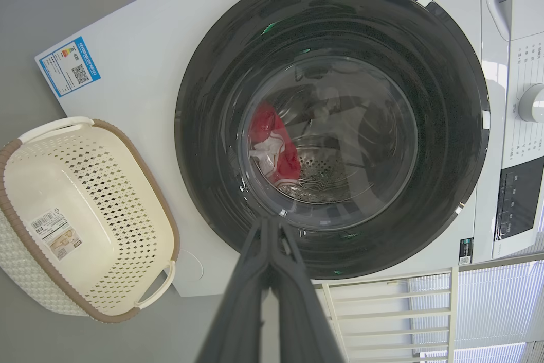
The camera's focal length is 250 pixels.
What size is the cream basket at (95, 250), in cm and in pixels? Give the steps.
Actual size ~ 27.5 cm
Opposite edges: (18, 138), (138, 311)
Size in pixels = sqrt((138 - 18)**2 + (311 - 138)**2) = 211 px
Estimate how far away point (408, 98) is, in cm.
34.1
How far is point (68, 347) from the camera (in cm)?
36.7
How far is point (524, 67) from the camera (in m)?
0.31
